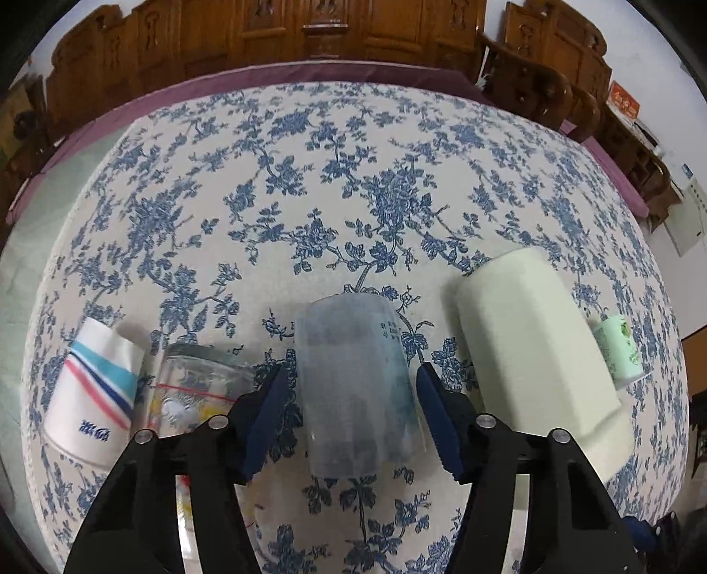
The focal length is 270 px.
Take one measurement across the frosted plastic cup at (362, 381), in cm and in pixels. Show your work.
Real size ≈ 5.1 cm
Edges: (299, 393), (409, 374)
Apparent size = √((409 - 299)² + (393 - 374)²) = 112 px
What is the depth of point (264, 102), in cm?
29.8
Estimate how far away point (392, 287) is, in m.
0.19
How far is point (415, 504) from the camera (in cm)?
12.9
